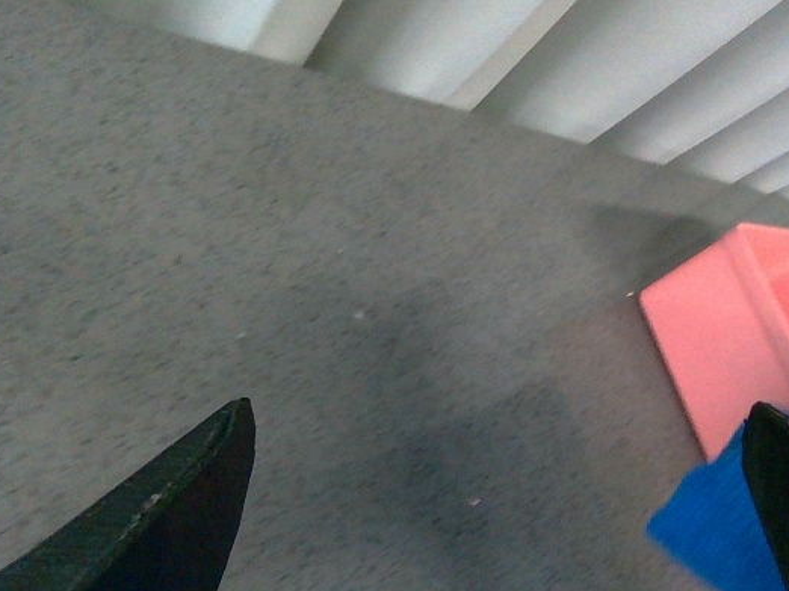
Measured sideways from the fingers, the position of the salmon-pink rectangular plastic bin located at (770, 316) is 23.3 cm to the right.
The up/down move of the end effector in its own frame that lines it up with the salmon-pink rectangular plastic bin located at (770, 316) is 16.0 cm down.
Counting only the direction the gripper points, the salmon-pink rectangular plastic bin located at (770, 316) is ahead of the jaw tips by 29.4 cm.
